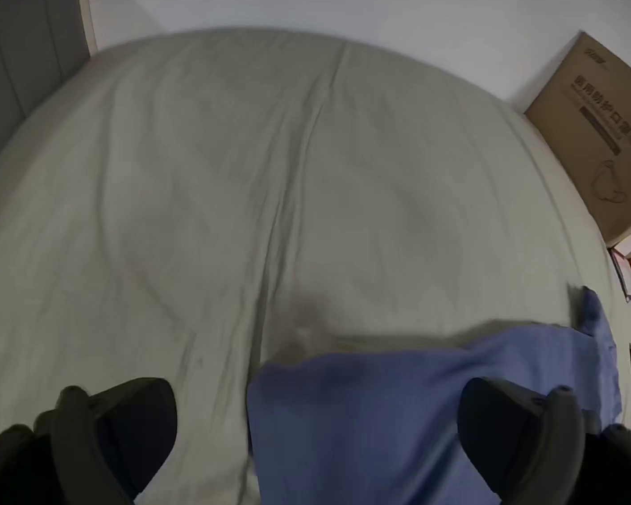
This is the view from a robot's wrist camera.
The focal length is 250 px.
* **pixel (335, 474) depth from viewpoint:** 119 mm
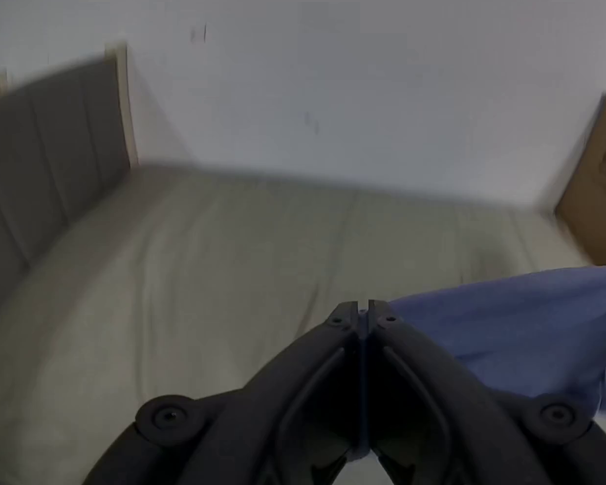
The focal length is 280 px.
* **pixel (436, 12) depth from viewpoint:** 435 mm
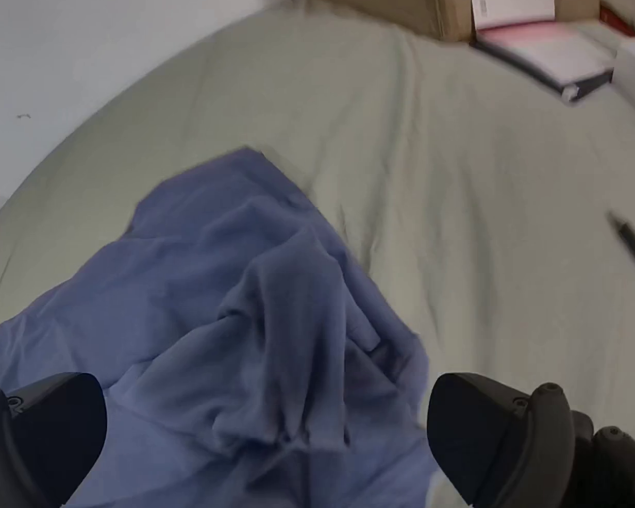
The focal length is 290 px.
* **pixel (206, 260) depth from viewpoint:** 220 mm
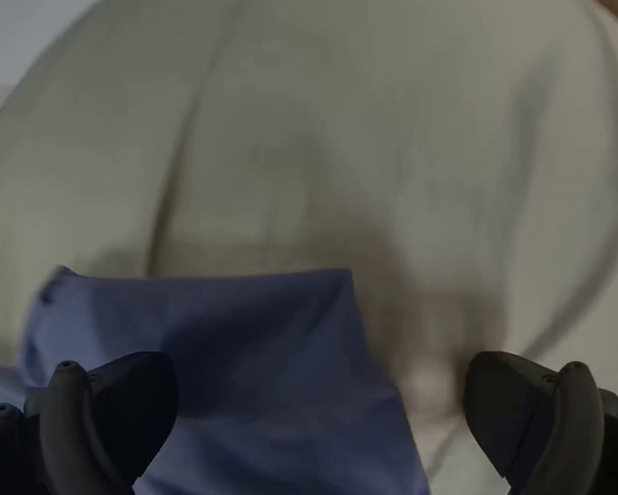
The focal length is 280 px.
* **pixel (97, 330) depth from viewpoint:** 92 mm
